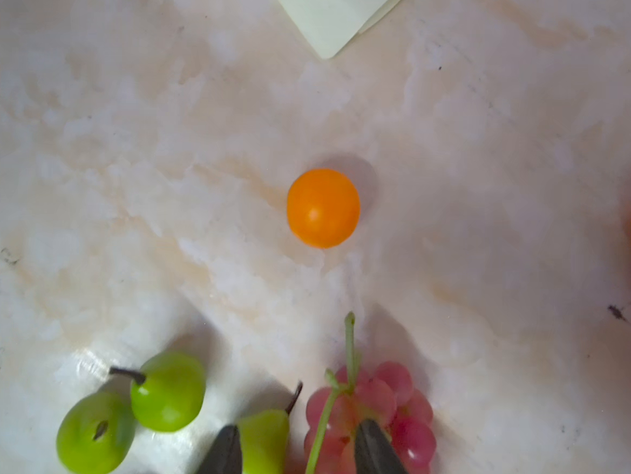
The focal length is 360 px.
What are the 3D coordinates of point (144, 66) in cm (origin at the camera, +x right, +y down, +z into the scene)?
(-8.4, -7.8, 17.3)

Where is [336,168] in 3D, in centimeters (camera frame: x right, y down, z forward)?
(0.9, -3.1, 17.8)

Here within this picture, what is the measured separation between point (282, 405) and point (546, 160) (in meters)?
0.17

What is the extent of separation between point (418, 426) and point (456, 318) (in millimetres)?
54

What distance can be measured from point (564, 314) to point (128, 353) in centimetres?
21.3

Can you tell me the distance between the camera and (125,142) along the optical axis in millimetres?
172

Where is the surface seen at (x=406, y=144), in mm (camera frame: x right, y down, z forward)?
(44, -43, 180)

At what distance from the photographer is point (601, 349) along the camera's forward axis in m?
0.18

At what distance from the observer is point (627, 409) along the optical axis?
185 mm

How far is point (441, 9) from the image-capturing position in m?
0.18

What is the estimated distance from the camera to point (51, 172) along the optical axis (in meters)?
0.17

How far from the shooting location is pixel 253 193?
0.575 ft

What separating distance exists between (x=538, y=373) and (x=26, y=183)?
26.3cm

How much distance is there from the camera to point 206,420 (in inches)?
6.79

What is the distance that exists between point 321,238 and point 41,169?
139mm

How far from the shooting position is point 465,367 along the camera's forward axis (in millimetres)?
180

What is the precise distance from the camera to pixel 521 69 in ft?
0.60

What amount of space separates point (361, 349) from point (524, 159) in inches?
4.67
